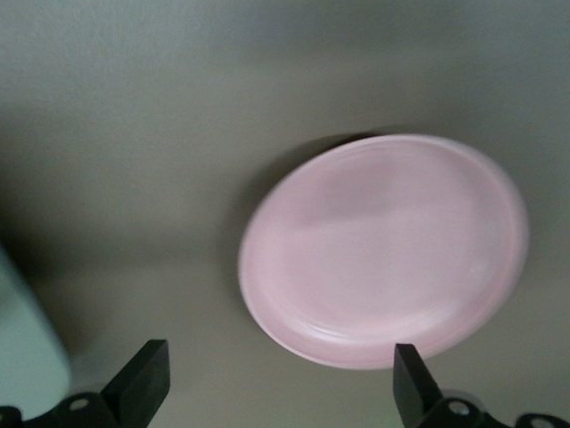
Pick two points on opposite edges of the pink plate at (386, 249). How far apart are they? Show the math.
Real span ≈ 22.2 cm
Opposite edges: (241, 288), (526, 214)
Apparent span = √((526 − 241)² + (288 − 214)²) = 294 px
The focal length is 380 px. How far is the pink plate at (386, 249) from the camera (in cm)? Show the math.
Depth = focal length × real span ÷ apparent span = 380 × 22.2 ÷ 294 = 28.7 cm
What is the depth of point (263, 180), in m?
0.257
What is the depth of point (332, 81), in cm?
22.9
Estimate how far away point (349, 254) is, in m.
0.290
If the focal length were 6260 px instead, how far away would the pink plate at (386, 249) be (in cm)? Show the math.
Depth = focal length × real span ÷ apparent span = 6260 × 22.2 ÷ 294 = 472.7 cm
